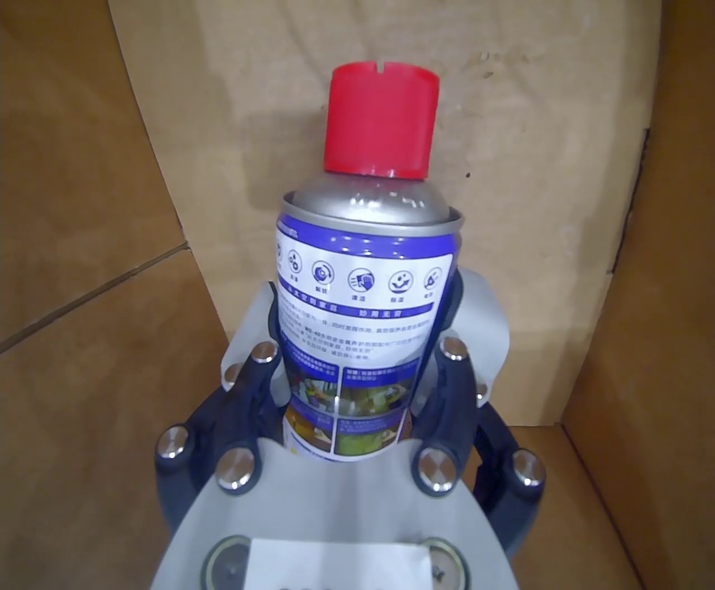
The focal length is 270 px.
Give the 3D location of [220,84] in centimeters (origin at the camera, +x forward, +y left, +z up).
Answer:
(10.8, 5.5, 8.6)

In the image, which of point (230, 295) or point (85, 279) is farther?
point (230, 295)

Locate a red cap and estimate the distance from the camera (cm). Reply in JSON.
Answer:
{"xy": [382, 119], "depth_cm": 6.9}

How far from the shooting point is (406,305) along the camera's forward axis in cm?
7.7

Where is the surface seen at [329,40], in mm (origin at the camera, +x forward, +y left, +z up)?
(96, 8, 95)

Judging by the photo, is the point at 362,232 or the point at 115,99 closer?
the point at 362,232

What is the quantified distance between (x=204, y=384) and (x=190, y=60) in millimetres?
160

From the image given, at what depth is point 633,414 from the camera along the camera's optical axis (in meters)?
0.115

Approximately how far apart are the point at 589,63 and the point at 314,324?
0.138 m

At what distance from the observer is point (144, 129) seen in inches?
4.72

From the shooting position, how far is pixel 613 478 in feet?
0.412

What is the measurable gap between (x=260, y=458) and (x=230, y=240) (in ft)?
0.374

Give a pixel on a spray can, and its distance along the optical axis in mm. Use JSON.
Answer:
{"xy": [361, 290], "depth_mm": 73}

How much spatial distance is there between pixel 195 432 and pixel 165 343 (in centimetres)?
7.5

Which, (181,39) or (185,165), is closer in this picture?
(181,39)

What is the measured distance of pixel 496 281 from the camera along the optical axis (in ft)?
0.437

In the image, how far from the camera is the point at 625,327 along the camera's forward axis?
0.390 ft

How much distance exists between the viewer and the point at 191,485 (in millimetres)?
61

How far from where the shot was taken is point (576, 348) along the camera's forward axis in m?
0.145
